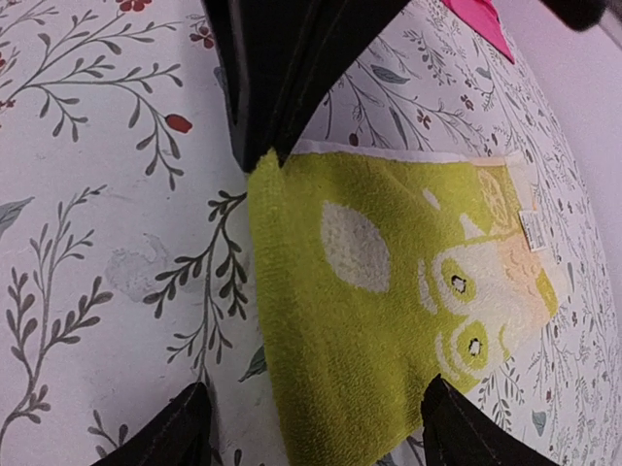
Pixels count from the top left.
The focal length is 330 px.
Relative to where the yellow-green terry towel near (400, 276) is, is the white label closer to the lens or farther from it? Farther
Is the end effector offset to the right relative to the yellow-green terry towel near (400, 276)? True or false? False
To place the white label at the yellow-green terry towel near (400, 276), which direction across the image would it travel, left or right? Left
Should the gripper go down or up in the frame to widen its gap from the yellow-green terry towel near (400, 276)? Down
